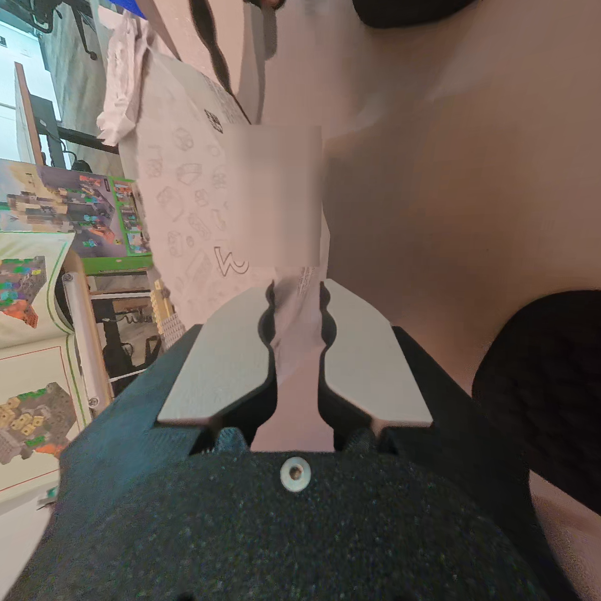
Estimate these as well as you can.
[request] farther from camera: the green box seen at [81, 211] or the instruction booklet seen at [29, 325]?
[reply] My answer is the green box.
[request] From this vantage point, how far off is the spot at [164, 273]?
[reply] It's 0.177 meters away.
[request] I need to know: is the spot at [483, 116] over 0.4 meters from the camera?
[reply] no
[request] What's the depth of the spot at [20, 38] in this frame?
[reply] It's 3.912 meters away.
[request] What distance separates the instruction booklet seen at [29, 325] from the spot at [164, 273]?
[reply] Around 0.316 meters, point to point.
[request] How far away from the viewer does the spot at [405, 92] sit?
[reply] The depth is 0.207 meters.
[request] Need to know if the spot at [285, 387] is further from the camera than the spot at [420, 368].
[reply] yes
